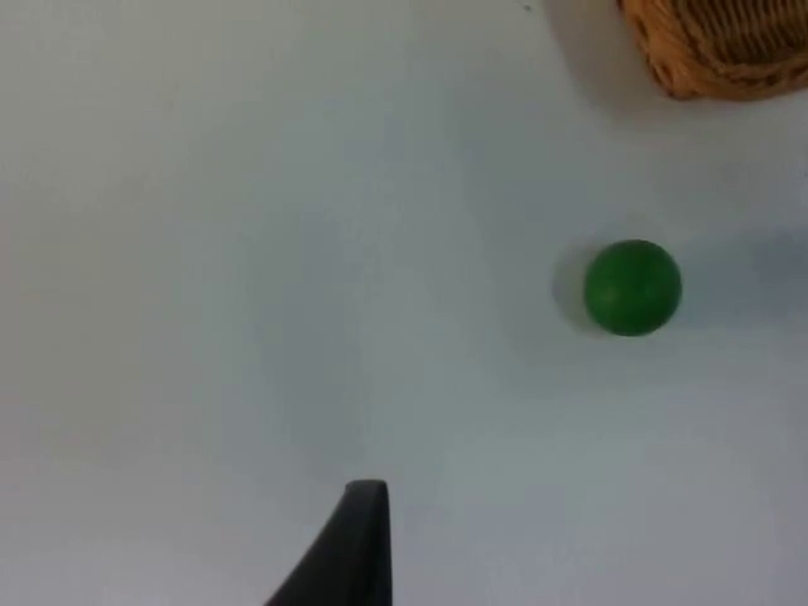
1. Could a parallel gripper set to 1 inch close around the green ball at (x=633, y=287)? True or false?
false
